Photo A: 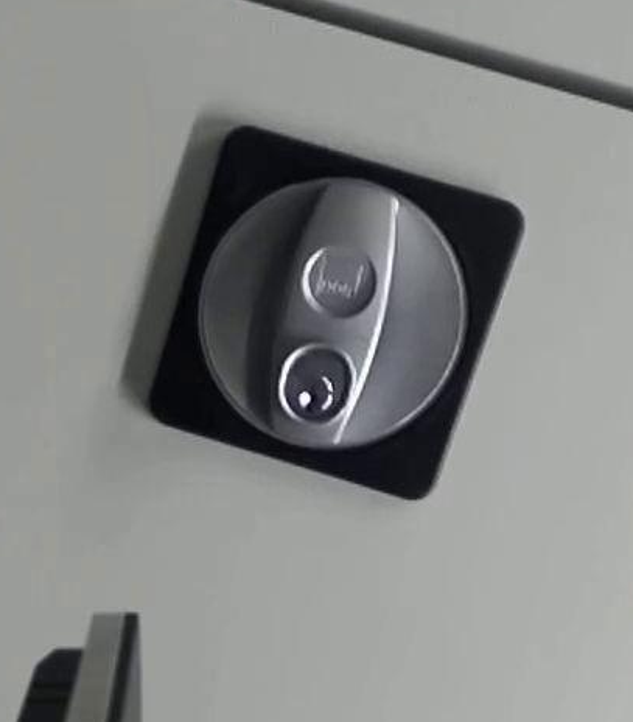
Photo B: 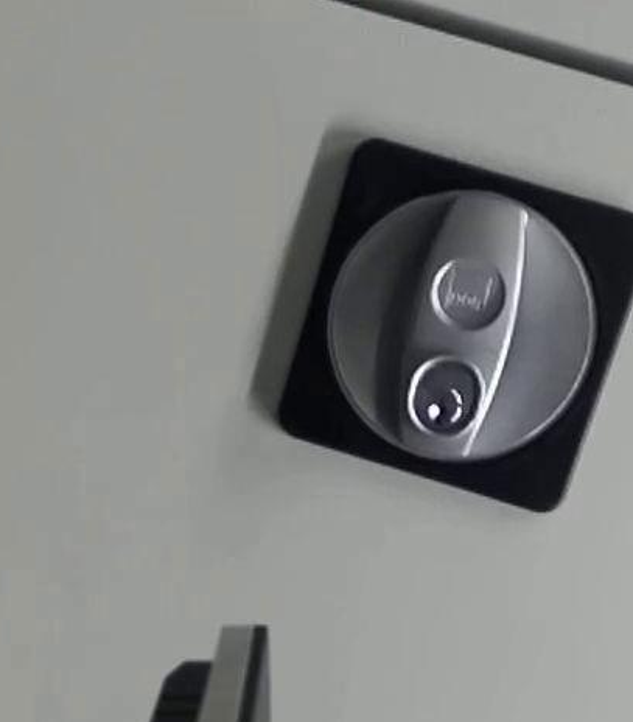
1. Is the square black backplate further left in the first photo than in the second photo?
yes
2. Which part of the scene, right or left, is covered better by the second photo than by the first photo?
left
